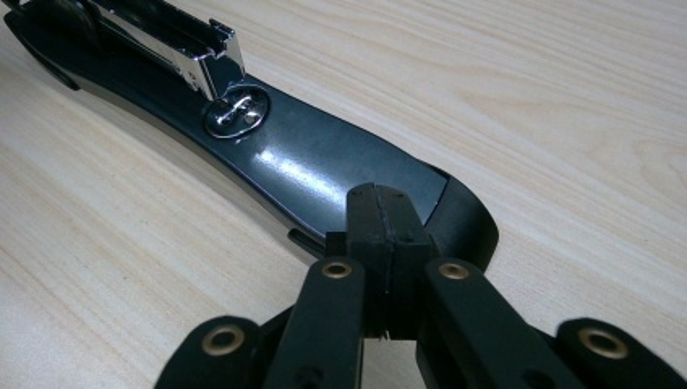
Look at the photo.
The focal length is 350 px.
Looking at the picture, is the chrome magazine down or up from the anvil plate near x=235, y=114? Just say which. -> Up
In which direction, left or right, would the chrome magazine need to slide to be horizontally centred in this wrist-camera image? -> Right
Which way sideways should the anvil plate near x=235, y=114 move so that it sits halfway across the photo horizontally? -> Right
